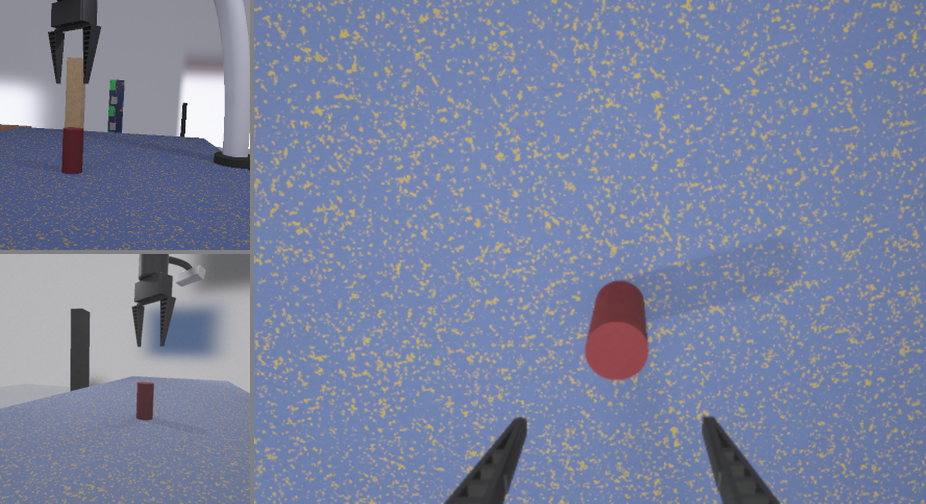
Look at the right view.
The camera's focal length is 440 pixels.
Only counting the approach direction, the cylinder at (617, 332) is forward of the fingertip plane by 8 centimeters.
